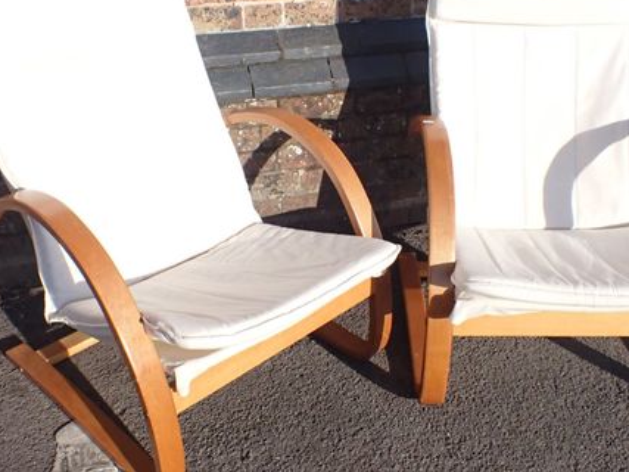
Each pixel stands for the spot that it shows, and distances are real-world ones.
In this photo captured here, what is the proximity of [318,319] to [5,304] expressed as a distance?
4.05 ft

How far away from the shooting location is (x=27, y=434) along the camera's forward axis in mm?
2119

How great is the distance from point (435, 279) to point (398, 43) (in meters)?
1.10

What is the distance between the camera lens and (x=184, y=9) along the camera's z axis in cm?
236

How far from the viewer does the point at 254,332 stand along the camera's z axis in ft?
5.66

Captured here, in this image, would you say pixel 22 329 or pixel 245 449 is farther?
pixel 22 329

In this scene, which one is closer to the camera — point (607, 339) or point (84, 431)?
point (84, 431)

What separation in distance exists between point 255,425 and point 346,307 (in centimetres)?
43

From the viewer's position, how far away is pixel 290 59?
2.67 metres

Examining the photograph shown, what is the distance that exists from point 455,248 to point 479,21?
82 centimetres

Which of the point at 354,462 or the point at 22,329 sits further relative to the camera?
the point at 22,329

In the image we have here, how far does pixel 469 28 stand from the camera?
244 centimetres

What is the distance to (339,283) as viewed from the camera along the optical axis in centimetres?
188

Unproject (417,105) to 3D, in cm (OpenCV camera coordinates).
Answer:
(37, -47, 283)

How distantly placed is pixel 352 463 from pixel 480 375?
51cm

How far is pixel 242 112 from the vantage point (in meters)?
2.42

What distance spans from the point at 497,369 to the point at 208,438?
86cm

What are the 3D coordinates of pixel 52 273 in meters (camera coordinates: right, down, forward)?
(-0.67, 0.10, 2.03)

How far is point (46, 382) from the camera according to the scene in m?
2.19

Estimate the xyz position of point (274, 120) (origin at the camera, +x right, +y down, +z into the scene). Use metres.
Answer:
(-0.12, -0.34, 2.33)

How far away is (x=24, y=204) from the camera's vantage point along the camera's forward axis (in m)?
1.86
